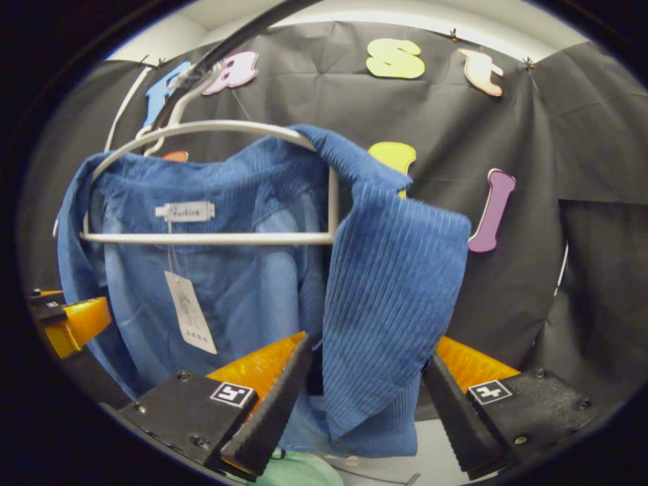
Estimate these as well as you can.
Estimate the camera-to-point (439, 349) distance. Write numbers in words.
ten centimetres
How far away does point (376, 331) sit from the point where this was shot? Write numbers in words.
ten centimetres
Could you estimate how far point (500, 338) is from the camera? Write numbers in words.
fifty-seven centimetres
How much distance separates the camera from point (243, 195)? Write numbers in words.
fifteen centimetres
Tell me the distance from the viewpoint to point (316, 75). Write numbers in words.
fifty centimetres
